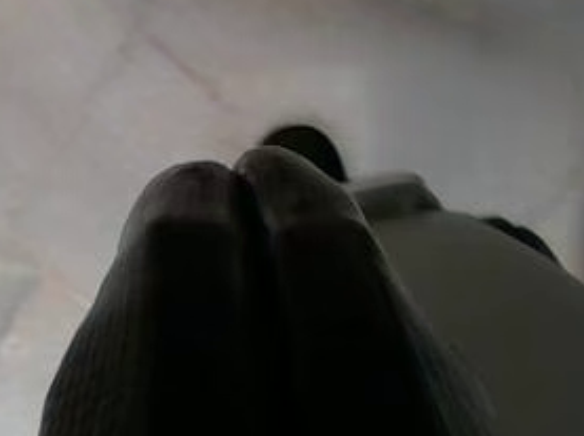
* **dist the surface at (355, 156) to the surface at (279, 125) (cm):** 6
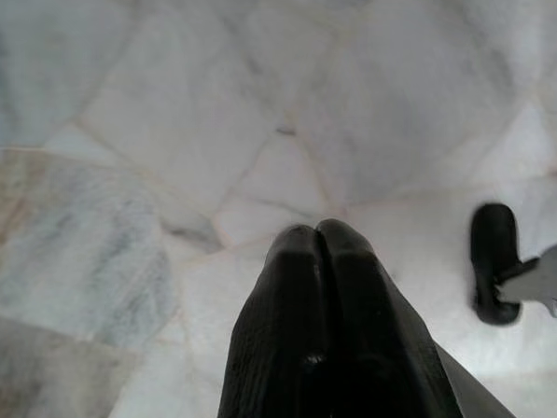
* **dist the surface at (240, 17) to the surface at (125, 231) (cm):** 44
